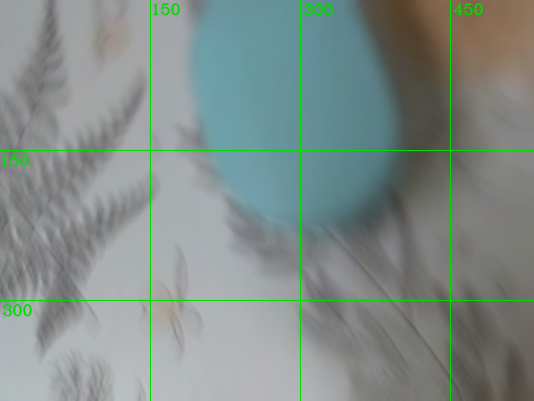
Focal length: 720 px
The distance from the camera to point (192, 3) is 189mm.
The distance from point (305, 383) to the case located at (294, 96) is 64mm.
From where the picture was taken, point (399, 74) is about 168mm away.
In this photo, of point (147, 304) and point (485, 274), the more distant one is point (147, 304).
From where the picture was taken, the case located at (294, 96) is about 148mm away.
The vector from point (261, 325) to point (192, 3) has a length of 85mm.
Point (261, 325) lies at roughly 168mm from the camera.
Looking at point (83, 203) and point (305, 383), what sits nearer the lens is point (305, 383).
